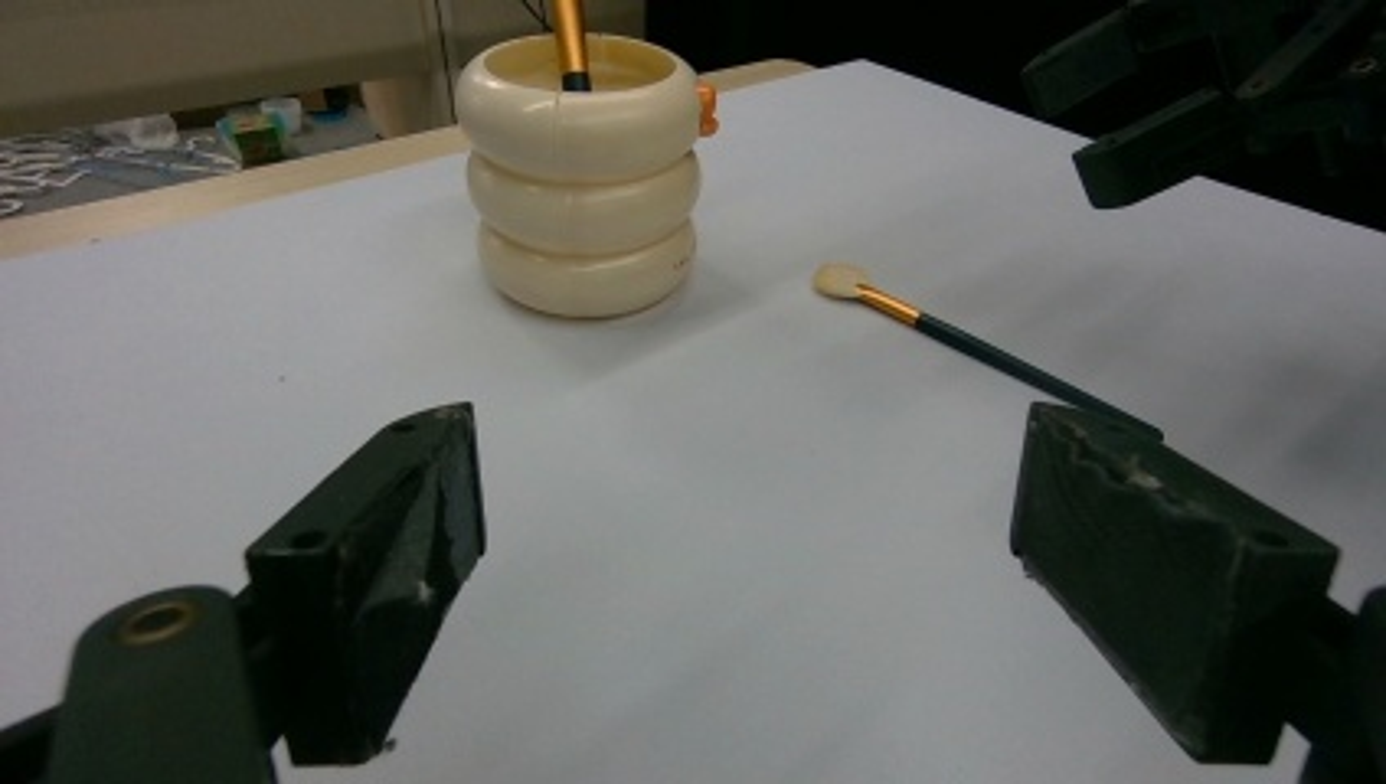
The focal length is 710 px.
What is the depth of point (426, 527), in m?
0.082
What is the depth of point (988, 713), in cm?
19.5
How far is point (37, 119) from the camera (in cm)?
124.6
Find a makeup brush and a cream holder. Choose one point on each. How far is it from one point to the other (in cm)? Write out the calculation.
Makeup brush: pixel (838, 279), depth ≈ 34.9 cm
Cream holder: pixel (583, 174), depth ≈ 27.2 cm
Difference in the image plane ≈ 11.7 cm
Depth difference = 34.9 − 27.2 = 7.7 cm
Total distance = √(difference in the image plane² + depth difference²) = √(11.7² + 7.7²) = 14.0 cm
